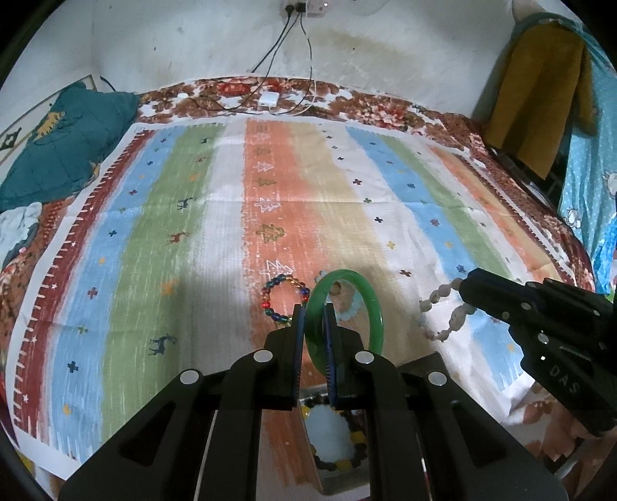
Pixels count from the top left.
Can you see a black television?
no

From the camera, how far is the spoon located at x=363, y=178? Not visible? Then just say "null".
null

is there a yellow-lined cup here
no

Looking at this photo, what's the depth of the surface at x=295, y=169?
48 cm

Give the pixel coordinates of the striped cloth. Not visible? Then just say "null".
x=185, y=216

